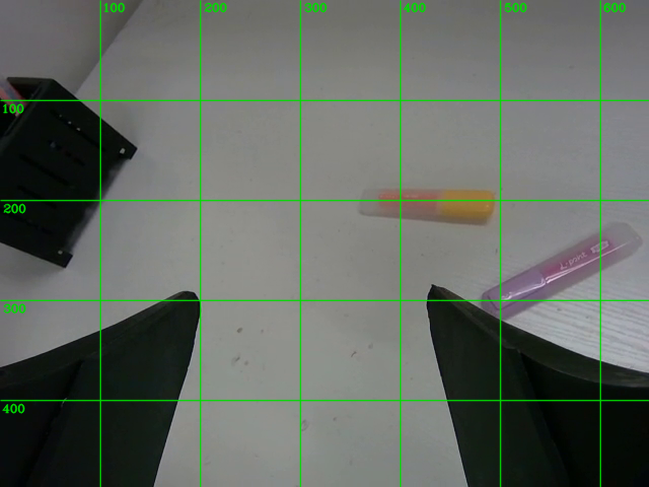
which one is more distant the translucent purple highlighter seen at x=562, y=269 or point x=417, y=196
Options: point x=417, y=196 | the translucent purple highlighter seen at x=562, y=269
point x=417, y=196
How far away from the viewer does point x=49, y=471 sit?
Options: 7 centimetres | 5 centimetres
7 centimetres
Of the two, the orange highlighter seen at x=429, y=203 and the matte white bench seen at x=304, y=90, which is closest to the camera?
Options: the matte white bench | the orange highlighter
the orange highlighter
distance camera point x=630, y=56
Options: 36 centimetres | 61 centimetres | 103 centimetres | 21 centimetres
36 centimetres
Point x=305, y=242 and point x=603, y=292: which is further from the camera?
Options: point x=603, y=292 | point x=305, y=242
point x=305, y=242
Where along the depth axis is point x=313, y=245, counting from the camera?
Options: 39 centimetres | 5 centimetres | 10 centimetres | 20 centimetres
39 centimetres
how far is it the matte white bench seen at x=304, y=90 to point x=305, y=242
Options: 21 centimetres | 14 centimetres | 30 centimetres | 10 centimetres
21 centimetres
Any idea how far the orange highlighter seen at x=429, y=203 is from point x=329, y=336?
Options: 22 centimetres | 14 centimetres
14 centimetres
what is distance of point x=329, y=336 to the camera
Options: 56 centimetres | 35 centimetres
35 centimetres
